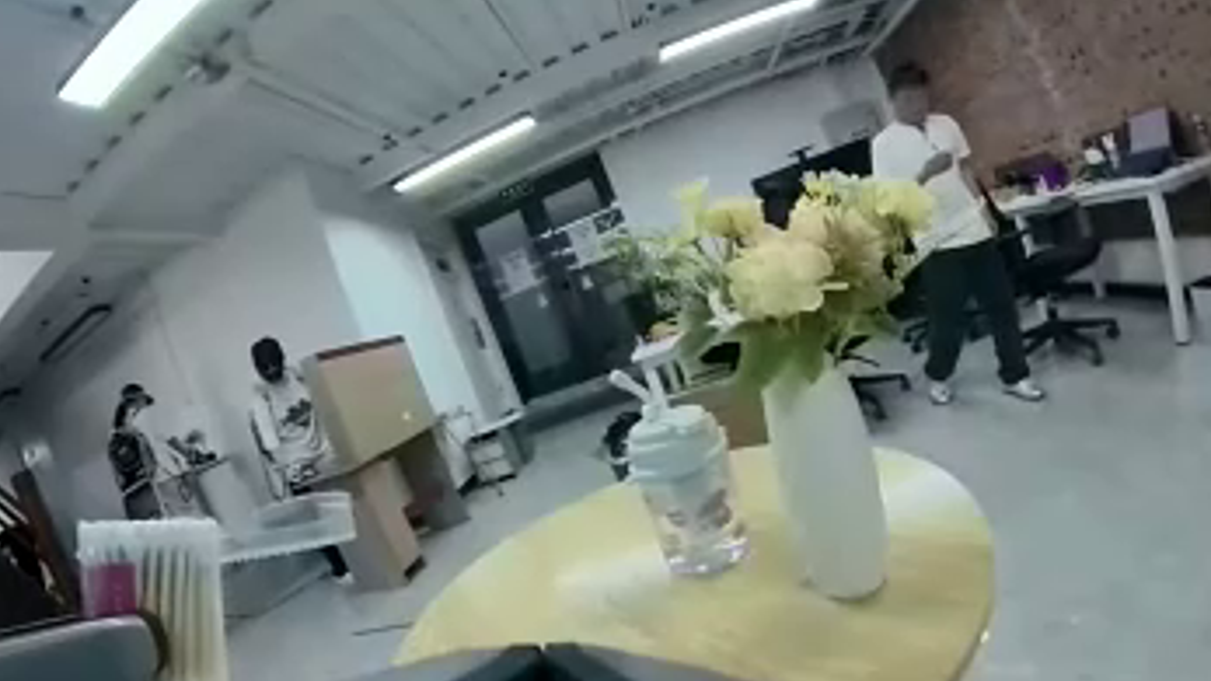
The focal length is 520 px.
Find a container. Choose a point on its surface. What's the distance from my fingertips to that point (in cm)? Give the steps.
Where the fingertips would meet: at (512, 638), depth ≈ 10.7 cm
Container: at (678, 452), depth ≈ 44.8 cm
Ahead = object depth − fingertip depth = 44.8 − 10.7 = 34.1 cm
Right of the fingertips ≈ 12.4 cm
Down from the fingertips ≈ 0.0 cm
Straight-line distance = √(ahead² + right² + down²) = √(34.1² + 12.4² + 0.0²) = 36.3 cm
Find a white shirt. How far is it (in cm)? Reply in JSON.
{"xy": [964, 228], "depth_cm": 191.6}
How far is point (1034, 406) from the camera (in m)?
1.742
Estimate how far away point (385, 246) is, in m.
4.007
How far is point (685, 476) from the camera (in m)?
0.450
